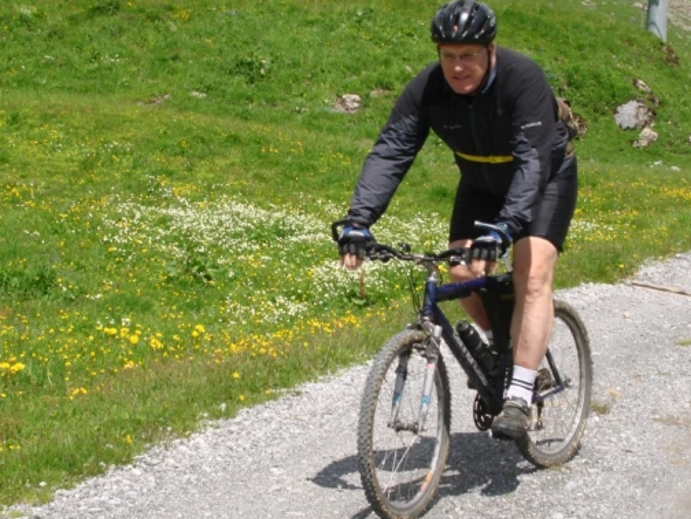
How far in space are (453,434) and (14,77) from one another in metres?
22.5

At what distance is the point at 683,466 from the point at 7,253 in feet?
30.9

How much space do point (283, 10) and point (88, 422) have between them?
26113mm

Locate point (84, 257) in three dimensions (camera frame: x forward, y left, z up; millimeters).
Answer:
(13899, 3351, 26)

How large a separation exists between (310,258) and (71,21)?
1835 cm

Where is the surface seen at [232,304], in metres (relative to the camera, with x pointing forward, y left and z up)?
(12.50, 1.30, -0.51)

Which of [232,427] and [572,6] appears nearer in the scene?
[232,427]

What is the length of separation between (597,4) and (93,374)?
5626 centimetres

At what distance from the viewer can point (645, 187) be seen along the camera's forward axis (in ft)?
71.9

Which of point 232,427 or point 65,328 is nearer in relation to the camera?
point 232,427

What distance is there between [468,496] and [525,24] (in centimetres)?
2946

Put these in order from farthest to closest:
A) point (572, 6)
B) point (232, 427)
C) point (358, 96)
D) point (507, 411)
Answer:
point (572, 6)
point (358, 96)
point (232, 427)
point (507, 411)

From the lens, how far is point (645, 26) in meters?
37.8

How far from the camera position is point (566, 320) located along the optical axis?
7.04 metres

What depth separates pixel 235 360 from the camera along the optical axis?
9.14 metres

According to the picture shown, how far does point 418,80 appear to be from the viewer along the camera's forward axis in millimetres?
5961

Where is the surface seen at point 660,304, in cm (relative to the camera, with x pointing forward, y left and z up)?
(1166, -334, -47)

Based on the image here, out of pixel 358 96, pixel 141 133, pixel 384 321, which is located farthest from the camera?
pixel 358 96

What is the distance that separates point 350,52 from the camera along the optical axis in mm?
29757

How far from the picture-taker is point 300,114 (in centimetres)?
2696

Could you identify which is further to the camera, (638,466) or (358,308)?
(358,308)

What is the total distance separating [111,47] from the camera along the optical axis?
2907 centimetres

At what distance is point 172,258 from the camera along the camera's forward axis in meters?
14.2
